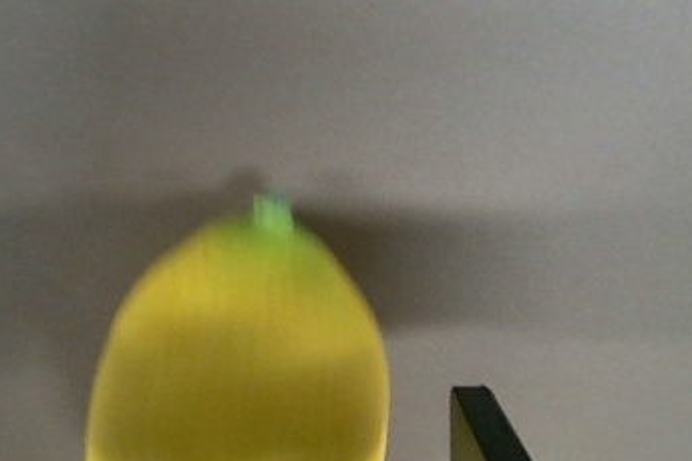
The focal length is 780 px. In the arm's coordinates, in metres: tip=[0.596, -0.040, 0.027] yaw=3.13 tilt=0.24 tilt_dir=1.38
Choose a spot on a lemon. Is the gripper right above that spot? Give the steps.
Lemon: at (240, 399)
Going straight down, the gripper lands at: (223, 399)
Offset right in the picture: about 0.006 m
Offset up in the picture: about 0.021 m
Picture right, in the arm's axes = (cos(yaw), sin(yaw)) = (cos(3.13), sin(3.13)) = (-1.000, 0.012)
Picture up, in the arm's axes = (-sin(yaw), cos(yaw)) = (-0.012, -1.000)
Move = offset right * picture right + offset up * picture up = 0.006 * (-1.000, 0.012) + 0.021 * (-0.012, -1.000) = (-0.006, -0.021) m
Target = tip + move = (0.596, -0.040) + (-0.006, -0.021) = (0.590, -0.061) m
Length of the move = sqrt((-0.006)^2 + (-0.021)^2) = 0.022 m
Lined up (within 0.02 m)? 0.022 >= 0.02, so no
